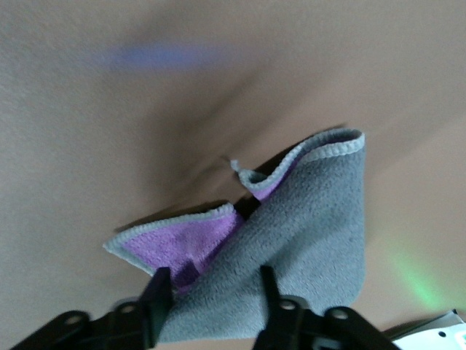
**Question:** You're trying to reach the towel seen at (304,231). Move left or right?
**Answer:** right

